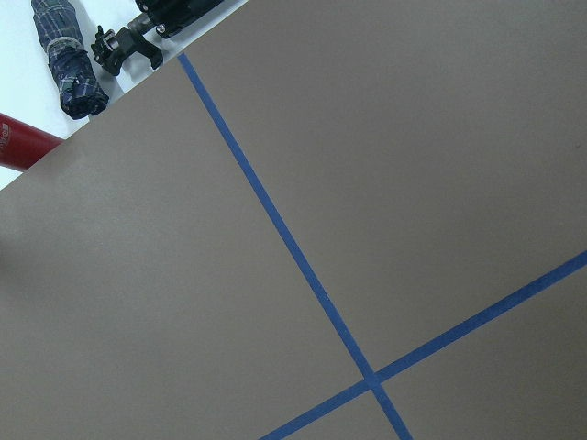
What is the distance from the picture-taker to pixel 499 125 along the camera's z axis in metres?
0.38

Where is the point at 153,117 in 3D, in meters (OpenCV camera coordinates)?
(-0.157, -0.117, 0.477)

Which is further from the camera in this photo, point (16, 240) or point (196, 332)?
point (16, 240)

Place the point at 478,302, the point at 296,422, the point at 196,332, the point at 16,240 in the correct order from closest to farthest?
the point at 478,302, the point at 296,422, the point at 196,332, the point at 16,240

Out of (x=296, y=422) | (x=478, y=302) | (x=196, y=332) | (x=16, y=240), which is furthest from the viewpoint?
(x=16, y=240)

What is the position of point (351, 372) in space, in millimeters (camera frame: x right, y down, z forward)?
(52, 136, 386)

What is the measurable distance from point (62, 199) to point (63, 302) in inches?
4.64

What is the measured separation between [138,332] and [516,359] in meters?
0.36

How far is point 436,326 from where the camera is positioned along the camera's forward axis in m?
0.37

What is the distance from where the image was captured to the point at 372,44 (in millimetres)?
423

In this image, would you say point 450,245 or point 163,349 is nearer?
point 450,245

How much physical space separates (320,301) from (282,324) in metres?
0.04

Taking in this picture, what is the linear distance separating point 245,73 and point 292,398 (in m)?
0.33

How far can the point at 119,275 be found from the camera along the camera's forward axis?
462 millimetres

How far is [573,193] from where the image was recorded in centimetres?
35.9

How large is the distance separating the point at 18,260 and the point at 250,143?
31.2 centimetres

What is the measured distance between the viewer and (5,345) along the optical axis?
19.24 inches

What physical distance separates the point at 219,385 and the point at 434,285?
0.23 meters

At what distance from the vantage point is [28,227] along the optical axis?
50.2 cm

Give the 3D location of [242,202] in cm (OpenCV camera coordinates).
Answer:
(-5.2, -2.1, 43.6)

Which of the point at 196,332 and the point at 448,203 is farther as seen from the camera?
the point at 196,332

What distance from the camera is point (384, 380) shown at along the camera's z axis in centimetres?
37.8

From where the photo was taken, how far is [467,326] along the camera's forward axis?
367 mm
